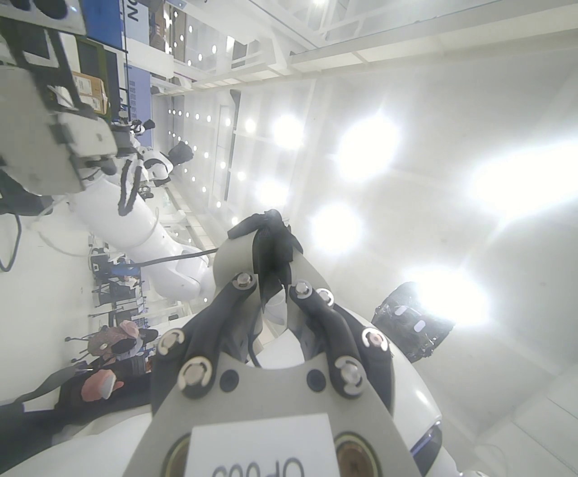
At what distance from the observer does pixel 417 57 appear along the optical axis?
3.47 meters

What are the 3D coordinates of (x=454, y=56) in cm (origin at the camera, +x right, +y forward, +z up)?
(280.0, 320.2, 287.3)

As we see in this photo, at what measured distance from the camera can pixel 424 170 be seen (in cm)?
356.8

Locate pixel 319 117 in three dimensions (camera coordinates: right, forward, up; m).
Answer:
(0.930, 4.519, 2.685)

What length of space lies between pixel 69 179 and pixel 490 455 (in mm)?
5383

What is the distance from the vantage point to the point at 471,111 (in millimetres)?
3129

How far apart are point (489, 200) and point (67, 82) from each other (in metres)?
4.51

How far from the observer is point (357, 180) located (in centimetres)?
419.0

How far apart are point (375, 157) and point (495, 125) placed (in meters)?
1.63

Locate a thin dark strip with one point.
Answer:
(179, 257)

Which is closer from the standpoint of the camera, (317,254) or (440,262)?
(440,262)

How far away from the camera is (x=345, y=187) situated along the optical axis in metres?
4.34

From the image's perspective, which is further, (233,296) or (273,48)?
(273,48)

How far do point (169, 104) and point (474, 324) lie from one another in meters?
10.02

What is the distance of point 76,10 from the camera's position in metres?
0.15

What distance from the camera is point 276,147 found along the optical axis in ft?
16.96

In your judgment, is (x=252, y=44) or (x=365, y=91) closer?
(x=365, y=91)

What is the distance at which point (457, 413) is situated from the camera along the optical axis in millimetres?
3437
